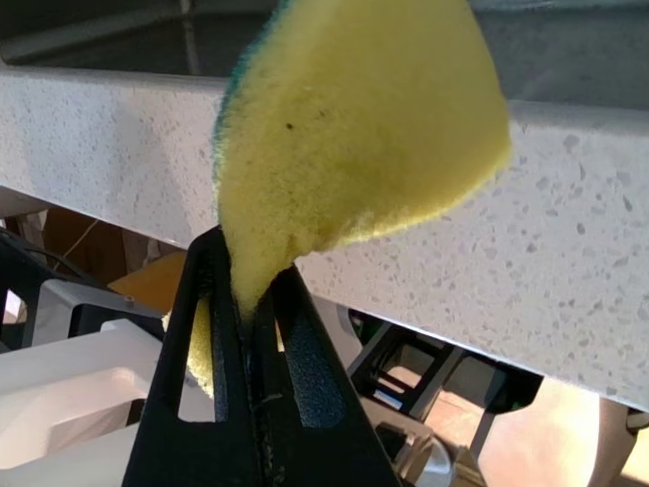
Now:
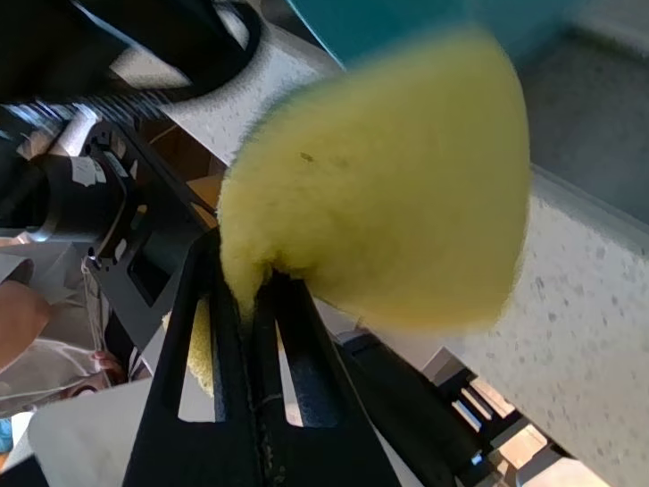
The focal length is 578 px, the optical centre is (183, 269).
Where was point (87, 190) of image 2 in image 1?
out of view
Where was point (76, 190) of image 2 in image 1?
out of view
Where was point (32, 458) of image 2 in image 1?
out of view
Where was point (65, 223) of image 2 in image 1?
out of view
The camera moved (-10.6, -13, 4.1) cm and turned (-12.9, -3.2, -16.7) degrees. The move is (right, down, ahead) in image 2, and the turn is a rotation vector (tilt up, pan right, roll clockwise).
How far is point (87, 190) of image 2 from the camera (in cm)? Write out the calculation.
Match in image 1: out of view, so can't triangulate
Estimated depth ≈ 55.6 cm
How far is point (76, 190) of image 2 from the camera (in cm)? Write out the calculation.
Match in image 1: out of view, so can't triangulate
Estimated depth ≈ 55.0 cm
